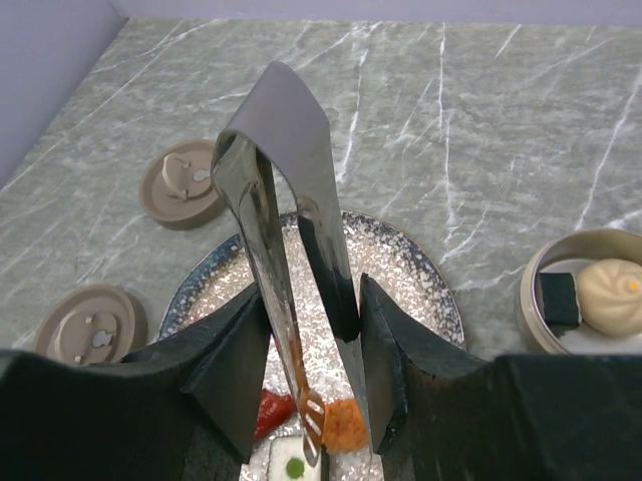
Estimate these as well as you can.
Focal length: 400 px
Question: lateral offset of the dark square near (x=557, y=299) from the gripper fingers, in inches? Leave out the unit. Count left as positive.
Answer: -6.7

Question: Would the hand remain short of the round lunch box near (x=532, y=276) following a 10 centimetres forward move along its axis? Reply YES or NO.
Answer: NO

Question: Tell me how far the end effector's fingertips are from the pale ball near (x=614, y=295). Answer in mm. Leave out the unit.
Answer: 253

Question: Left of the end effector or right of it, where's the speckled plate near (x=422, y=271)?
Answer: right

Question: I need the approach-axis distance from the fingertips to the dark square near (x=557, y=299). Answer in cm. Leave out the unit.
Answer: 6.7

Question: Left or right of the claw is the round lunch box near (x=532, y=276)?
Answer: right

